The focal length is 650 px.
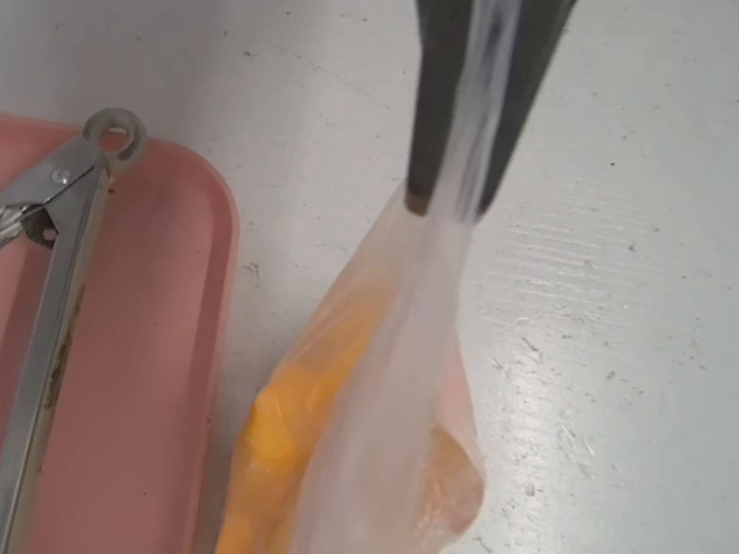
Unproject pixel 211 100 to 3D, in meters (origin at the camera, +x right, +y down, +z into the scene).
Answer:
(-0.063, -0.065, 0.255)

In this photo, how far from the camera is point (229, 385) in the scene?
213 millimetres

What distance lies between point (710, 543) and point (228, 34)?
24.8 cm

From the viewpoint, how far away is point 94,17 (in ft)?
0.845

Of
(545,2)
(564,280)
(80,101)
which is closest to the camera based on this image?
(545,2)

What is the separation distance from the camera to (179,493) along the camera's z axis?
0.195 metres

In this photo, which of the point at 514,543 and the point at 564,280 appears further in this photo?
the point at 564,280

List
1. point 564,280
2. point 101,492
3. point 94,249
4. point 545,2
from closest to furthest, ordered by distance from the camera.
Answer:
point 545,2
point 101,492
point 94,249
point 564,280

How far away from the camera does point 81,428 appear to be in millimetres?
195

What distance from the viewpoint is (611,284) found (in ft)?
0.888

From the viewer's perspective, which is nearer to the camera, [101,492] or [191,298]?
[101,492]

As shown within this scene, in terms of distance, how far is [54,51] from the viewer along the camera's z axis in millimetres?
247

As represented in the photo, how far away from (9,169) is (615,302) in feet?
0.757

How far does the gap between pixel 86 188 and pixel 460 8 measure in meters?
0.168

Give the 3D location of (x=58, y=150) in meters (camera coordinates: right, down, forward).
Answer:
(-0.114, -0.043, 0.224)

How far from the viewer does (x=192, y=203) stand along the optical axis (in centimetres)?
23.4

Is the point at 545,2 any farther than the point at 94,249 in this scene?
No

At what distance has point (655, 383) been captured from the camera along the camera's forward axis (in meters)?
0.259

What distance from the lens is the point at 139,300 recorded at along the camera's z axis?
0.215 metres

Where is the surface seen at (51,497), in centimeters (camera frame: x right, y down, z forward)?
(-9.7, 6.4, 18.5)

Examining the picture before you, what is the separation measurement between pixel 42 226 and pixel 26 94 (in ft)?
0.187
